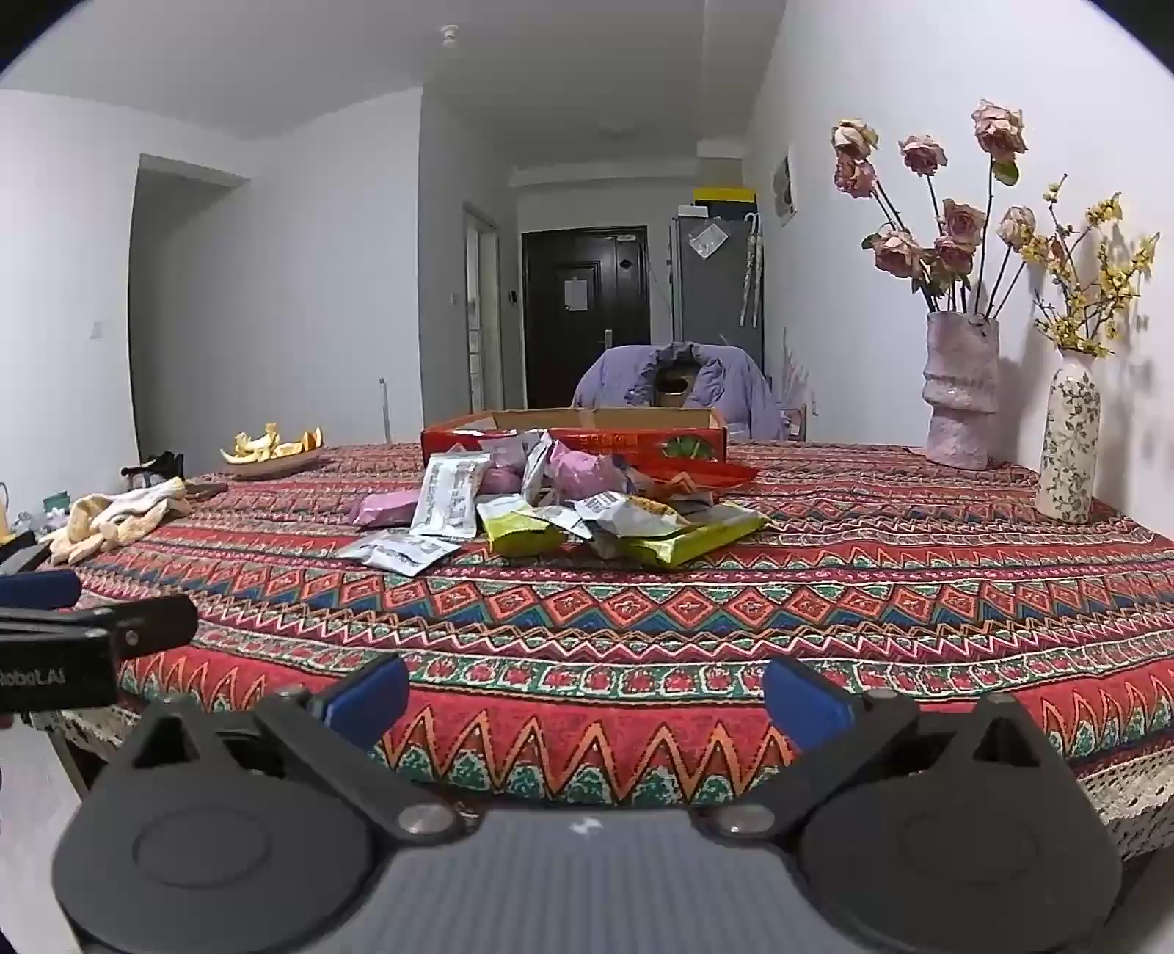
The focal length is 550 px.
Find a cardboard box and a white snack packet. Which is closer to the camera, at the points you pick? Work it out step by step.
Cardboard box: at (674, 432), depth ≈ 53.1 cm
White snack packet: at (446, 511), depth ≈ 46.5 cm
Compare the depths: 46.5 < 53.1
Closer to the camera: white snack packet
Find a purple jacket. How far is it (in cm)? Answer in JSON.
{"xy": [731, 385], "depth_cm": 143.3}
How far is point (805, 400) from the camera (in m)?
2.184
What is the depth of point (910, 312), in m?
1.077
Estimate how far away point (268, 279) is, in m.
2.839
